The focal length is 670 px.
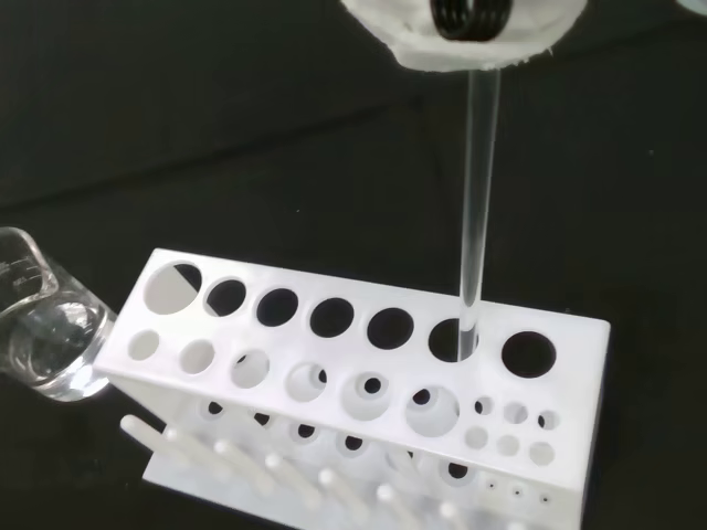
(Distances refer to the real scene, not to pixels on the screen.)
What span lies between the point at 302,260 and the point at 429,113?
0.476ft

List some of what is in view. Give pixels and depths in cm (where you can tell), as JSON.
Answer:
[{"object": "thin clear glass rod", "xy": [478, 199]}, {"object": "white test tube rack", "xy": [330, 363], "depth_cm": 29.7}, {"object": "small glass beaker", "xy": [45, 330]}]

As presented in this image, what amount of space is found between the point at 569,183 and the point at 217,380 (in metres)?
0.254

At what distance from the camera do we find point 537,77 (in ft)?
1.579

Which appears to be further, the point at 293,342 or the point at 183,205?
the point at 183,205

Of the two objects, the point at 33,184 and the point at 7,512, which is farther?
the point at 33,184

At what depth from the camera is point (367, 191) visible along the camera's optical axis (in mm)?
463

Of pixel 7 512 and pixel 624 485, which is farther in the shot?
pixel 7 512

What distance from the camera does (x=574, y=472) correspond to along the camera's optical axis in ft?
0.817

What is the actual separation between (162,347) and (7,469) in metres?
0.172

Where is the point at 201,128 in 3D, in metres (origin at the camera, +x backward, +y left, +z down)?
(-0.538, 0.123, -0.110)

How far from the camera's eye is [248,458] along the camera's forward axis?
331 millimetres

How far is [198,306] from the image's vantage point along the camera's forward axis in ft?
1.085

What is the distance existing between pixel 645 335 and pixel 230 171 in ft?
1.004

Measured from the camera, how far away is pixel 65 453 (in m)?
0.410

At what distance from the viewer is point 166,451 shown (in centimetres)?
35.6

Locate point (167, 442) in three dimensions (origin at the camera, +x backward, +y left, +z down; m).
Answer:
(-0.320, 0.089, 0.083)

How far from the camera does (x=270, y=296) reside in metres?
0.333
